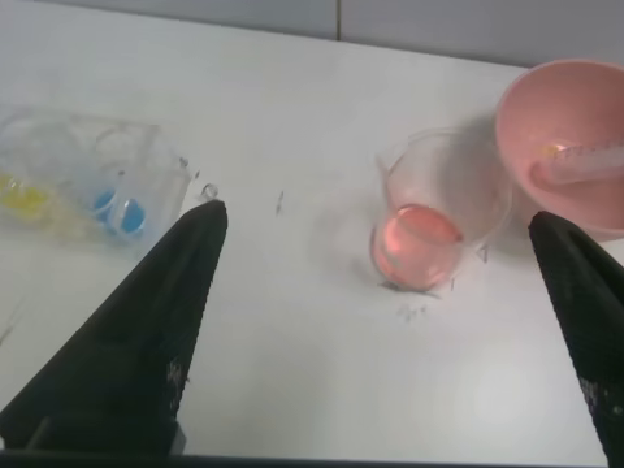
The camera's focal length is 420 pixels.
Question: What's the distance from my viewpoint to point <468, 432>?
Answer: It's 28.5 cm away.

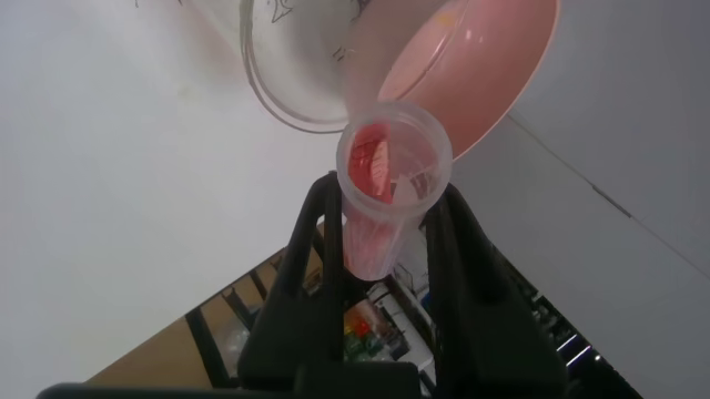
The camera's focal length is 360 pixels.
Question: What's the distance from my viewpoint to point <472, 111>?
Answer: It's 28.5 cm away.

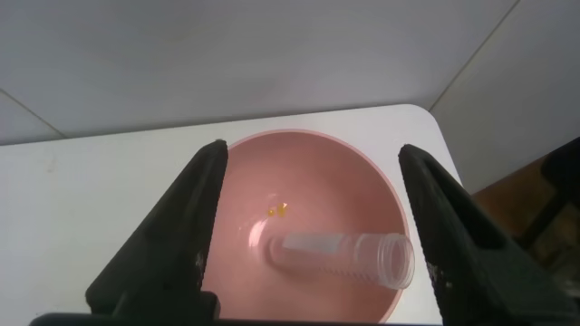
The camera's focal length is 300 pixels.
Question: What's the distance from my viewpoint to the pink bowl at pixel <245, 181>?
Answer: It's 23.6 cm away.

